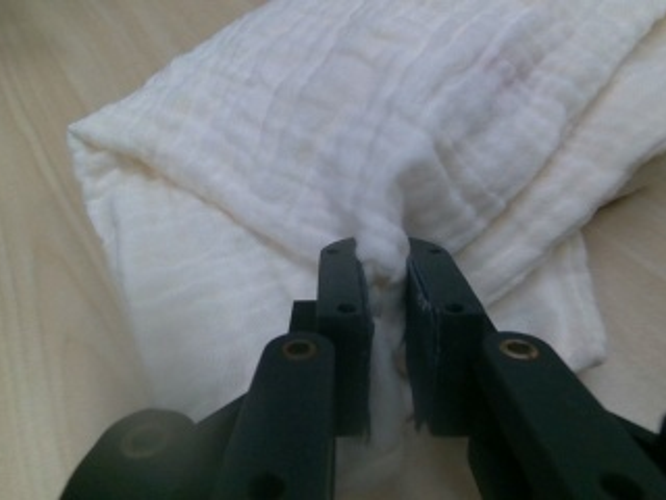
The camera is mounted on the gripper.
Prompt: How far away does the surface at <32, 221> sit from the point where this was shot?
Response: ~0.160 m

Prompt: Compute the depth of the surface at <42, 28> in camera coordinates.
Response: ~0.226 m

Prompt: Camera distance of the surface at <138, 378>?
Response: ~0.116 m

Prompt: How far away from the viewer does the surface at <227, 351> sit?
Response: ~0.095 m

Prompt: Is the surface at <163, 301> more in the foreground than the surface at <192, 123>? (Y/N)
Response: Y

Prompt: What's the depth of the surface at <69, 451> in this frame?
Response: ~0.117 m

